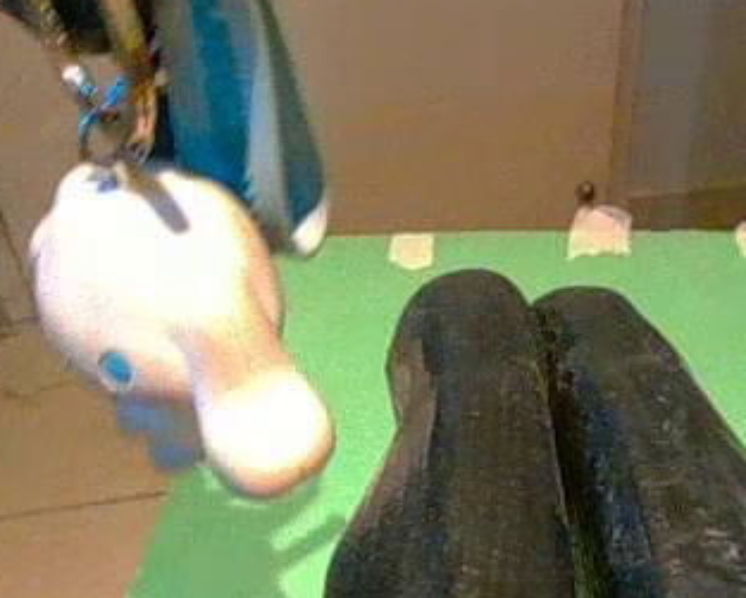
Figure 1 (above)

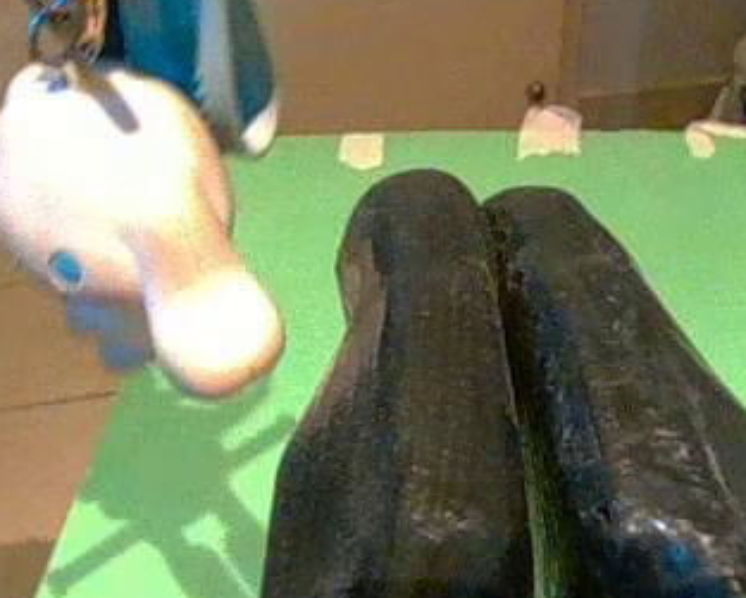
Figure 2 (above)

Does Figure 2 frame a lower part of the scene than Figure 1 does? yes
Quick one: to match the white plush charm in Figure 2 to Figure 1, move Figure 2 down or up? down
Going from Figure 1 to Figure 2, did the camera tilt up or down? down
